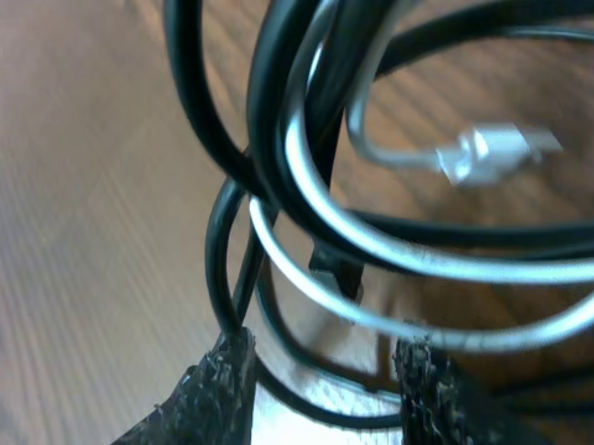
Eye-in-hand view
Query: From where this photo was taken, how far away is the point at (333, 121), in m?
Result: Estimated at 0.069 m.
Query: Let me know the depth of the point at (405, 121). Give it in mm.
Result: It's about 156 mm away.
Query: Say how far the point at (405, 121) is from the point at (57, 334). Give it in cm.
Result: I'd say 20.0 cm.
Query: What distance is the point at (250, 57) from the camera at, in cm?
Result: 20.2 cm or so.
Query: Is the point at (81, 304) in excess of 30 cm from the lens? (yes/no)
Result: no
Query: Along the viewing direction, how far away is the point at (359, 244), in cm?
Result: It's roughly 7.4 cm from the lens.
